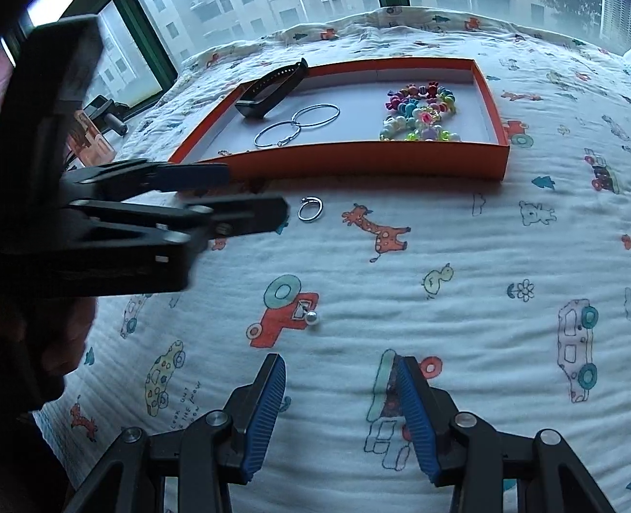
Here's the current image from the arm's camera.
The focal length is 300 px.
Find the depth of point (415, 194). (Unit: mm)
184 mm, roughly.

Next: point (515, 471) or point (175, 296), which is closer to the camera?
I'd say point (515, 471).

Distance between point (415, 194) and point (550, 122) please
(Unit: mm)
Roughly 180 mm.

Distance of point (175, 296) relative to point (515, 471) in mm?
The distance is about 213 mm.

